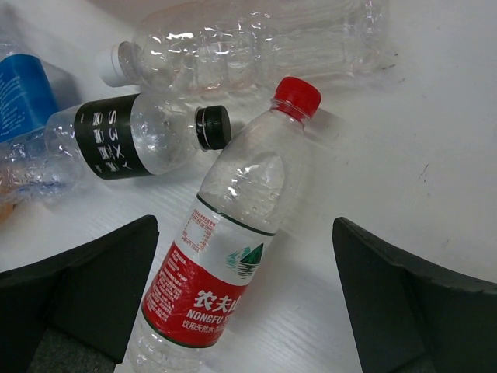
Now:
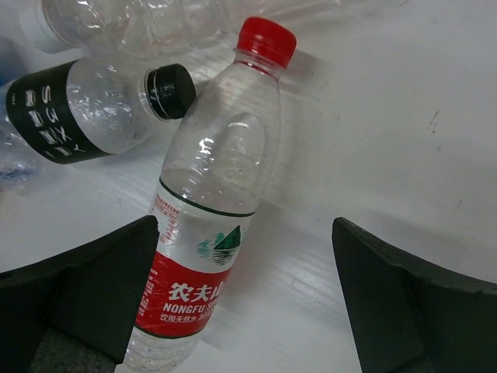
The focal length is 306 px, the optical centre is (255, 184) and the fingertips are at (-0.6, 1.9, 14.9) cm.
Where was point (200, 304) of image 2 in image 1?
[219, 315]
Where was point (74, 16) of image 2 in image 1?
[142, 60]
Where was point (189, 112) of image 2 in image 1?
[229, 144]
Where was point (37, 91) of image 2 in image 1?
[104, 114]
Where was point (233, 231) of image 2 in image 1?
[257, 247]
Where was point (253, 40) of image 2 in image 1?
[288, 94]
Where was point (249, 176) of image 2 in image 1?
[271, 204]
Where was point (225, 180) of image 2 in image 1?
[253, 204]
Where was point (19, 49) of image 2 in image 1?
[76, 81]
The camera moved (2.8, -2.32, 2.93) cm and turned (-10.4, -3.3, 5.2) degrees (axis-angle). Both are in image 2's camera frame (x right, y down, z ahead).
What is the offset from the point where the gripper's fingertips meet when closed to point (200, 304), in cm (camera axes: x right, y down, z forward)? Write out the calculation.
In image 1: (219, 315)
Lens distortion: small
With the camera's turn undone = (219, 315) rotated by (10.4, 3.3, -5.2) degrees = (247, 255)
Disparity in y = 255 - 304 = -49 px
Pixels from centre = 255 - 184 = 71 px
Depth = (focal length * move down - pixels from centre * move ahead) / disparity = (306 * (-2.32) - 71 * 2.93) / (-49) = (-709.92 - 208.03) / (-49) = -917.95 / (-49) = 18.7 cm
Right of the camera = (x - centre x) * depth / focal length = (200 - 255) * 18.7 / 306 = -3.4 cm
Down from the camera = (y - centre y) * depth / focal length = (304 - 184) * 18.7 / 306 = 7.3 cm
Offset = (right, down, depth) - fingertips = (-3.4, 7.3, 18.7) - (-0.6, 1.9, 14.9) = (-2.8, 5.4, 3.8) cm
Between the fingers? no
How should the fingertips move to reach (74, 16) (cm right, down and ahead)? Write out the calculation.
In image 1: (142, 60)
Lens distortion: small
With the camera's turn undone = (142, 60) rotated by (10.4, 3.3, -5.2) degrees = (138, 4)
Disparity in x = 138 - 74 = 64 px
Pixels from centre = 138 - 255 = -117 px
Depth = (focal length * move right - pixels from centre * move ahead) / disparity = (306 * 2.8 - (-117) * 2.93) / 64 = (856.8 - (-342.81)) / 64 = 1199.61 / 64 = 18.7 cm
Right of the camera ≈ -11.2 cm
Down from the camera ≈ -10.4 cm
Offset = (right, down, depth) - fingertips = (-11.2, -10.4, 18.7) - (-0.6, 1.9, 14.9) = (-10.6, -12.3, 3.8) cm
Between the fingers? no
